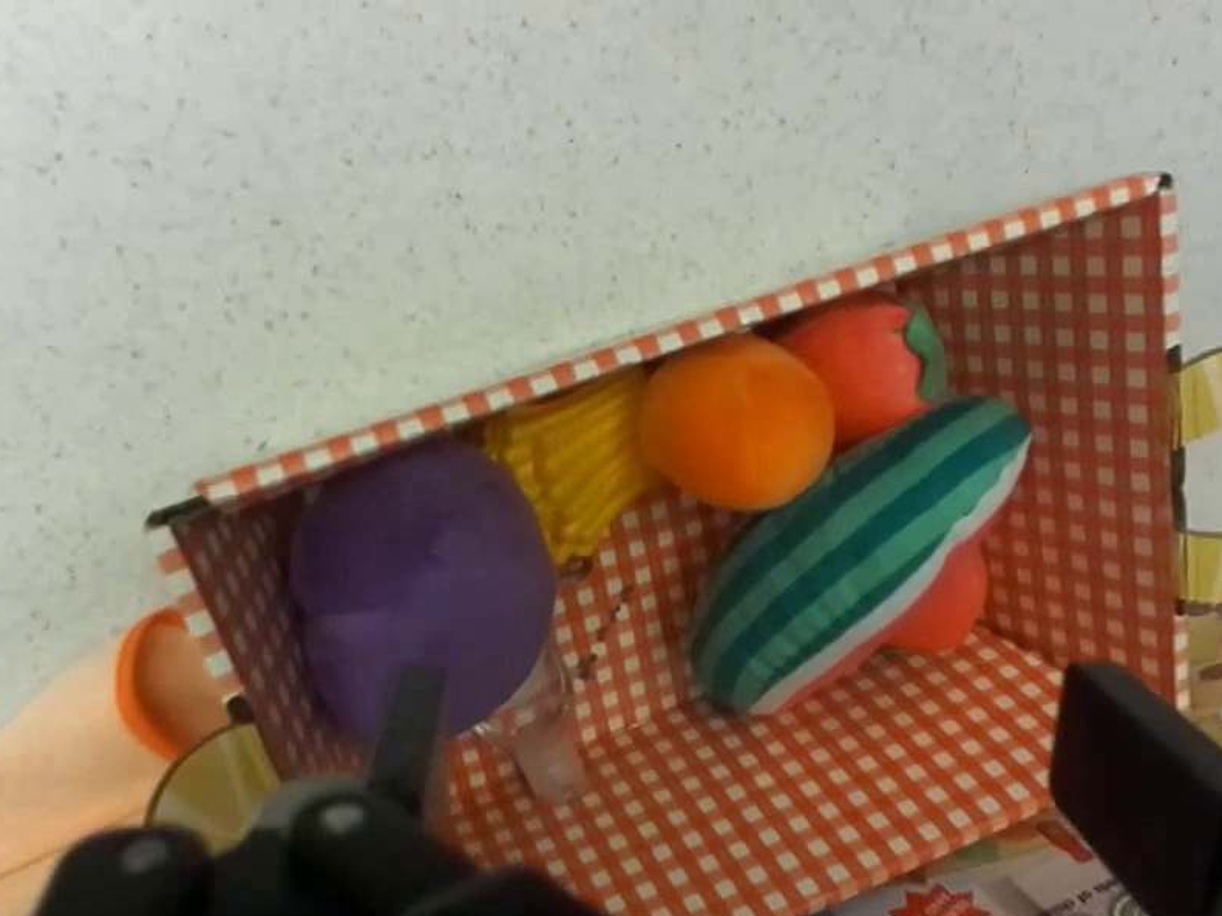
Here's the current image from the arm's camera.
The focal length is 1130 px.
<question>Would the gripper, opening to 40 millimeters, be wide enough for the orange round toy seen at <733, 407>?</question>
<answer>Nope</answer>
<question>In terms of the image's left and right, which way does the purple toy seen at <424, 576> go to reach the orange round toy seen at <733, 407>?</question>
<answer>Right</answer>
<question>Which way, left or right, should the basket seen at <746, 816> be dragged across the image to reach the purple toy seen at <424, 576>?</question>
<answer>Left</answer>
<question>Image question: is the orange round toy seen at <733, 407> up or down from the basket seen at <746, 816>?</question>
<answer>Up</answer>
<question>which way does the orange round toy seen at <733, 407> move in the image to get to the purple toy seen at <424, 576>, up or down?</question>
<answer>Down</answer>
